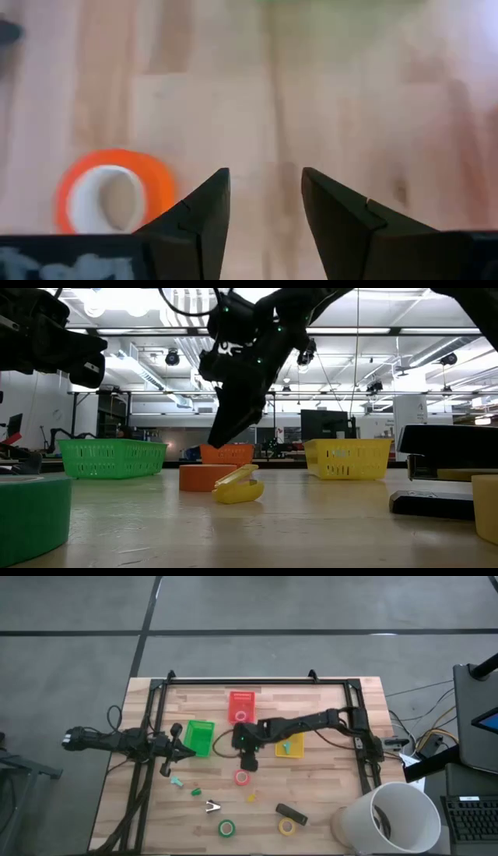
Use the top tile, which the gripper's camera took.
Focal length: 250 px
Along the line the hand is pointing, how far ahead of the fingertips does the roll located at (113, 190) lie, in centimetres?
Roughly 4.6 cm
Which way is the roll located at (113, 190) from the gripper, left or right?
Left
